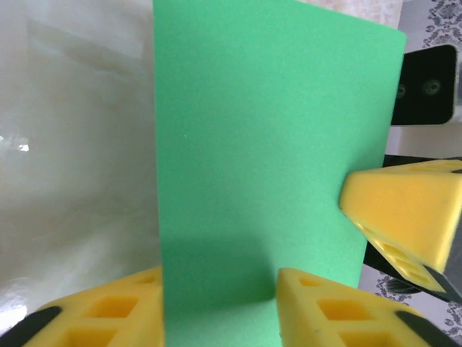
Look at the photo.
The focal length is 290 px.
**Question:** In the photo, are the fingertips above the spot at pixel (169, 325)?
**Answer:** Yes.

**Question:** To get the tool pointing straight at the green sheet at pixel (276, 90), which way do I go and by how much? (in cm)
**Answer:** 1.3 cm right / 5.9 cm up.

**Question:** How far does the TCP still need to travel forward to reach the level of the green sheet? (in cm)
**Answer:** Approximately 1.3 cm.

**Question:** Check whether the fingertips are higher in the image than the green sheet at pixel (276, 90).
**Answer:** No.

